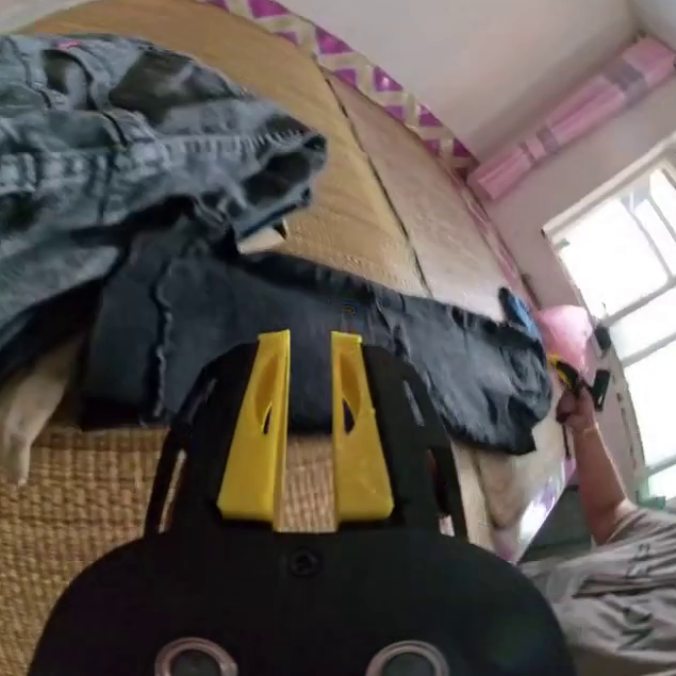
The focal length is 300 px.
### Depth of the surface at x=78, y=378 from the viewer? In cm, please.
approximately 17.8 cm

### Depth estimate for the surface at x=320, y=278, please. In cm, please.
approximately 42.4 cm

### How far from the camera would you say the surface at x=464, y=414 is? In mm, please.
approximately 587 mm

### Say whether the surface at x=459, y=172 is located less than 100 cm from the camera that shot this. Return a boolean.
false

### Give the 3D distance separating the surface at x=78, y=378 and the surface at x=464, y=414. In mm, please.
approximately 633 mm

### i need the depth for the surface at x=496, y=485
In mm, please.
approximately 597 mm

